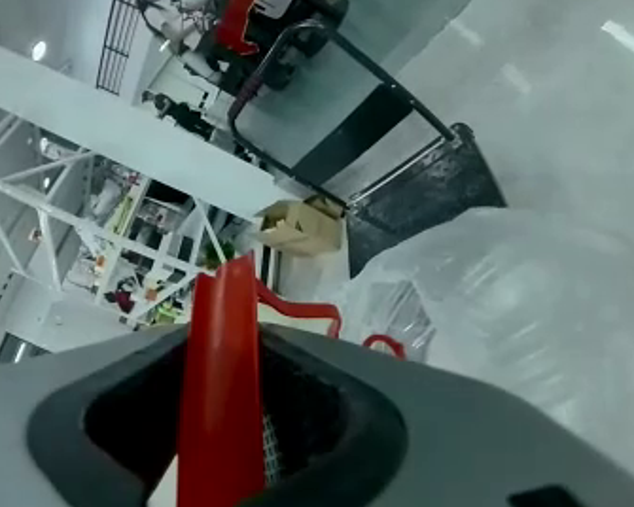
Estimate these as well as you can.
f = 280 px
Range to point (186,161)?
1.38 metres
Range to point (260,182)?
1.65 metres
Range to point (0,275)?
3.03 metres
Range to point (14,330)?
3.48 metres
